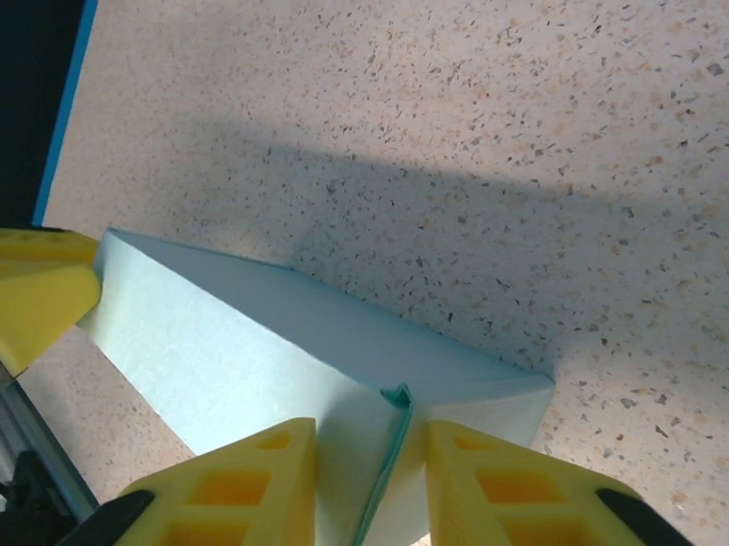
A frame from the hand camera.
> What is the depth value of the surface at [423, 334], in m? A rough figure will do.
0.17 m
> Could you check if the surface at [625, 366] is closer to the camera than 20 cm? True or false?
true
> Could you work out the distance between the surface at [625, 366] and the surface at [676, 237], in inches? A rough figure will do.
2 in
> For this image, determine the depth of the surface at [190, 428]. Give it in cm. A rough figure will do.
12 cm
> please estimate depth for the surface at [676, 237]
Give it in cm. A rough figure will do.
15 cm
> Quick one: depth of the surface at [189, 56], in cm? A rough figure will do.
36 cm
